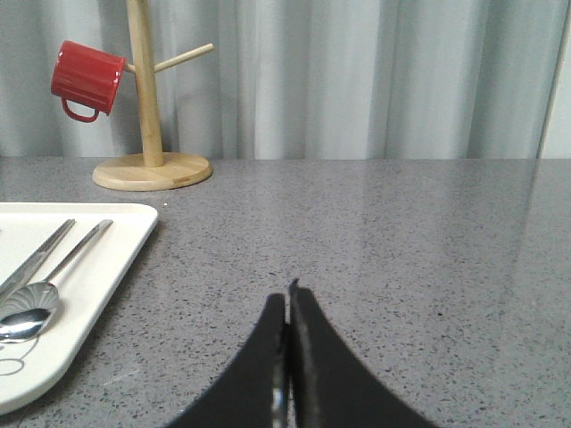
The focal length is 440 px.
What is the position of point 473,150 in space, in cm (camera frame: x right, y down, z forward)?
(29.5, -8.3, 68.4)

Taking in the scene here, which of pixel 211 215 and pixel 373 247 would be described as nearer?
pixel 373 247

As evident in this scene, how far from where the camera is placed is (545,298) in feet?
1.053

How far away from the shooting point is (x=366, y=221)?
0.448m

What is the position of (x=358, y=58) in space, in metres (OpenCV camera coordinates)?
(0.106, -0.204, 0.618)

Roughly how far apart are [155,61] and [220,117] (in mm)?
118

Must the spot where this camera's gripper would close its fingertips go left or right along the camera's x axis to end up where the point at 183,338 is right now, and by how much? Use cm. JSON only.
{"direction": "left", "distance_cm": 6.4}

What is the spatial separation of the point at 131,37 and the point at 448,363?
1.567 feet

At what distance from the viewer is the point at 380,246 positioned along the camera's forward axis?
0.394 m

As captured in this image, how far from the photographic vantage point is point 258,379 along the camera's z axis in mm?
74

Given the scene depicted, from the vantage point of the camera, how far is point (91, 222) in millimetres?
434

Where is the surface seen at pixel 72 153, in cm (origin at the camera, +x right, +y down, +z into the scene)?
(-32.3, -7.7, 68.1)

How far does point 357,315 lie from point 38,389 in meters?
0.188

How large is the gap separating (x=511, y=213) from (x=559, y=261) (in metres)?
0.109

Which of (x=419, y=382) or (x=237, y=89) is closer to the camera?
(x=419, y=382)

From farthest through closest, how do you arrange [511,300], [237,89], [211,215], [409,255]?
[237,89], [211,215], [409,255], [511,300]

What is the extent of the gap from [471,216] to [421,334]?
0.747 ft

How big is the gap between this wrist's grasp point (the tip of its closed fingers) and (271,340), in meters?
0.030

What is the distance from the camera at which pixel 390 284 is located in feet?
1.096

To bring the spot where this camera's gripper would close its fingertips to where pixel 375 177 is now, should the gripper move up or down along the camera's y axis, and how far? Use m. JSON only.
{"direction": "up", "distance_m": 0.067}

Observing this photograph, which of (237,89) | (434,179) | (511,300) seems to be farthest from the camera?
(237,89)

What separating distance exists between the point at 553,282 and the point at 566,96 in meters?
0.425

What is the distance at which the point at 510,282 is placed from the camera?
341mm

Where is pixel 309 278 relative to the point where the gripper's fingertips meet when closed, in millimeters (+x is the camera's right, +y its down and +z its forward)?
(18, 26, 225)

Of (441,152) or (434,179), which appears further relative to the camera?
(441,152)

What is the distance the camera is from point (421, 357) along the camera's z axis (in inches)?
10.21

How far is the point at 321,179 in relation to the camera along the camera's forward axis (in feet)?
1.900
